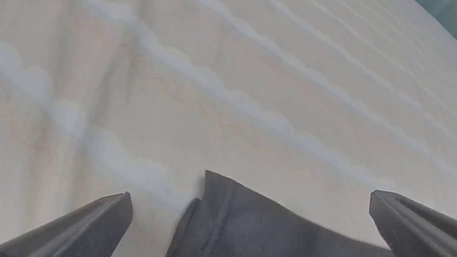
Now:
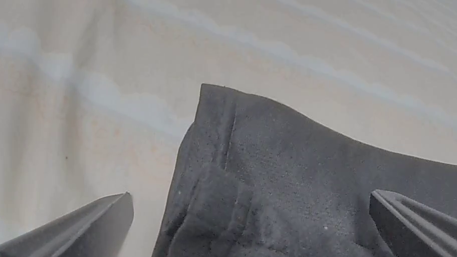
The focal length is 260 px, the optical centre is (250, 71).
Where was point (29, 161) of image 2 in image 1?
[41, 215]
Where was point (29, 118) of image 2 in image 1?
[41, 171]
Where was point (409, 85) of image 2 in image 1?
[388, 168]
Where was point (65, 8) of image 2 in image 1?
[82, 46]
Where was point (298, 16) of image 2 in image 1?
[302, 84]
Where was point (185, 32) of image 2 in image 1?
[195, 95]
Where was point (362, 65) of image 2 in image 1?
[350, 145]
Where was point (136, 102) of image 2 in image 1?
[141, 170]
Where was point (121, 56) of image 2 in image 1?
[132, 116]
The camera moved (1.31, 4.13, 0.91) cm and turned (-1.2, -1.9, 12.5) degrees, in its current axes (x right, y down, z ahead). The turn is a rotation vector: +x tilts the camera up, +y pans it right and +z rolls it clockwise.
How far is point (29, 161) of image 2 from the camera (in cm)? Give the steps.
In image 1: (41, 215)
Lens distortion: too large to triangulate
Estimated depth ~ 7.6 cm
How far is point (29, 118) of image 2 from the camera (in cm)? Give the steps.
In image 1: (41, 171)
Lens distortion: too large to triangulate
Estimated depth ~ 8.7 cm
